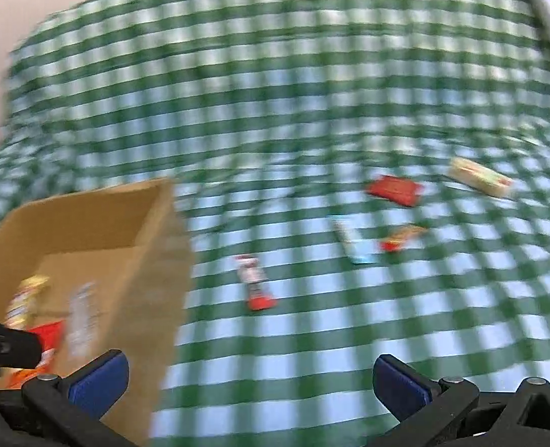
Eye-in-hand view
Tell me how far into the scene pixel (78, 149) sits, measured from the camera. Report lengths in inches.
~29.1 in.

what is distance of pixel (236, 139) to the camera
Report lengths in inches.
~29.1 in.

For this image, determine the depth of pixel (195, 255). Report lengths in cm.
~53.2 cm.

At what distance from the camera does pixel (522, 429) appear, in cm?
~5.6 cm.

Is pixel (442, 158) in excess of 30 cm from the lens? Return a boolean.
True

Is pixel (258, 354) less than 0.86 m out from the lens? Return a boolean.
True

